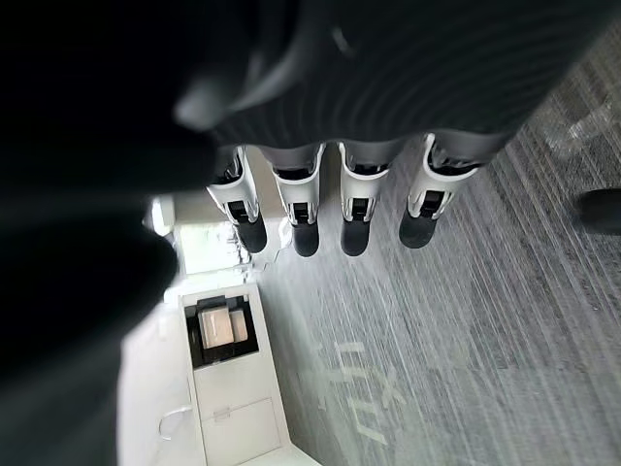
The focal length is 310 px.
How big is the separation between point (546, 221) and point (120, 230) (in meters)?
0.806

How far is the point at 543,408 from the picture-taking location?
0.671 meters

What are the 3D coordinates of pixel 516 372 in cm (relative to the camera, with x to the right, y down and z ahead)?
(51.1, 28.8, 71.3)

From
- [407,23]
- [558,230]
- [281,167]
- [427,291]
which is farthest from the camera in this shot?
[427,291]

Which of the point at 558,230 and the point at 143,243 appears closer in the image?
the point at 143,243

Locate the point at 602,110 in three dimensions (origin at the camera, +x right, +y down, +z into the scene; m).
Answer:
(0.547, -0.247, 0.541)

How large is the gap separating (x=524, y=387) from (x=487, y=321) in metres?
0.157

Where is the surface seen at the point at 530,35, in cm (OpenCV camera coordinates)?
(4.2, -3.8, 5.4)

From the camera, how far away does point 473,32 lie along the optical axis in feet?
0.175

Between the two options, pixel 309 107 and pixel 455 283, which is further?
pixel 455 283

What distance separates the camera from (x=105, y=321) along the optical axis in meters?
0.058

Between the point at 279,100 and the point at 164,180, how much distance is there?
0.028m

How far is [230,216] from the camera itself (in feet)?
0.485

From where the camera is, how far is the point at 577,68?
559 mm

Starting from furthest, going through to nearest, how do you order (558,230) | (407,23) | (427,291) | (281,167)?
(427,291) > (558,230) > (281,167) > (407,23)

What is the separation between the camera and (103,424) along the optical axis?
69 millimetres

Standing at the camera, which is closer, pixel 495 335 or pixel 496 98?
pixel 496 98

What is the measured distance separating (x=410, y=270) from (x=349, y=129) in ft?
3.131

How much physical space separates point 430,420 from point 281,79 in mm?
1142

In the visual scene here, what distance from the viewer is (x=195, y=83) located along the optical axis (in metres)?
0.052

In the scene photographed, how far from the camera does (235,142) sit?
0.073 metres

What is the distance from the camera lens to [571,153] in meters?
0.593

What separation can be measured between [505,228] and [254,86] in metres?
0.812
